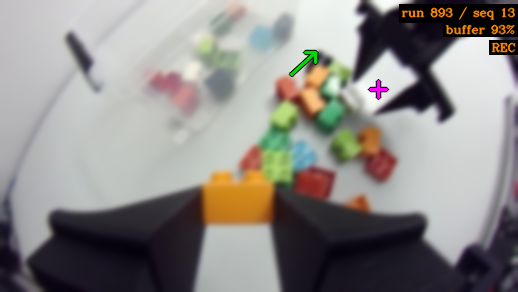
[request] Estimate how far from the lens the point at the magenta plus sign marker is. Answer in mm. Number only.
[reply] 280
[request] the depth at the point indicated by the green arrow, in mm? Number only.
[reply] 284
